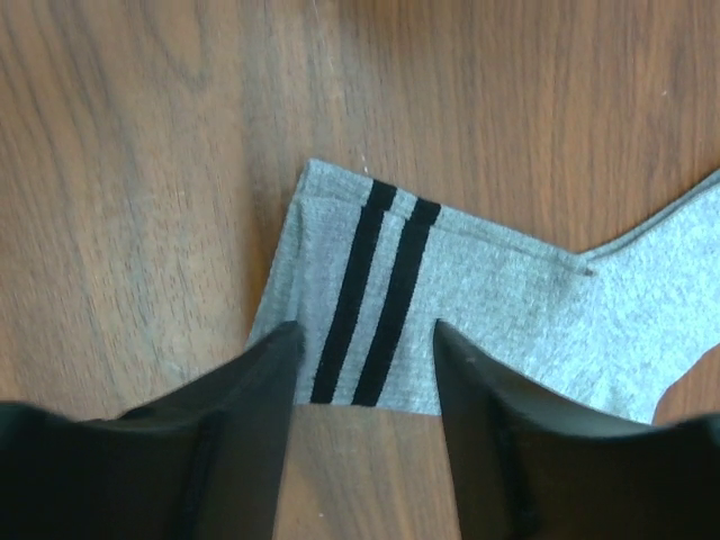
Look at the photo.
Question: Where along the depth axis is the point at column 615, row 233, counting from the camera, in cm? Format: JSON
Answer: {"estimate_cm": 19.6}

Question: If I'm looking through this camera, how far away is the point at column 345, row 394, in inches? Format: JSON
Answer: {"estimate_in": 7.0}

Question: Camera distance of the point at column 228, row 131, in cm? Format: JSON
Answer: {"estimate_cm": 15.4}

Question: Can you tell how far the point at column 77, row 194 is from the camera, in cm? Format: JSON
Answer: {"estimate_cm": 14.8}

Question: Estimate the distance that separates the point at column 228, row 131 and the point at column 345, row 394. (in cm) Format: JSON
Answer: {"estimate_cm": 10.9}

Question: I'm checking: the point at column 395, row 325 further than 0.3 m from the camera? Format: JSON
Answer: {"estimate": false}

